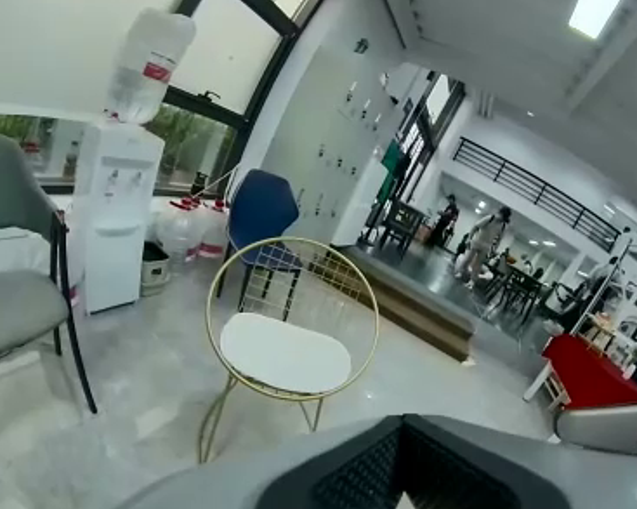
<question>Straight-line distance, the surface at (321, 426) to the cushion at pixel (285, 356) in m?</question>
<answer>0.55 m</answer>
<question>0.5 m: is the cushion at pixel (285, 356) farther than that from the camera?</question>
<answer>yes</answer>
<question>How far is the surface at (304, 153) located from the surface at (415, 409) in m?</question>
<answer>1.88 m</answer>
<question>If I'm looking through this camera, how far away is the surface at (191, 346) in m?</question>
<answer>1.25 m</answer>
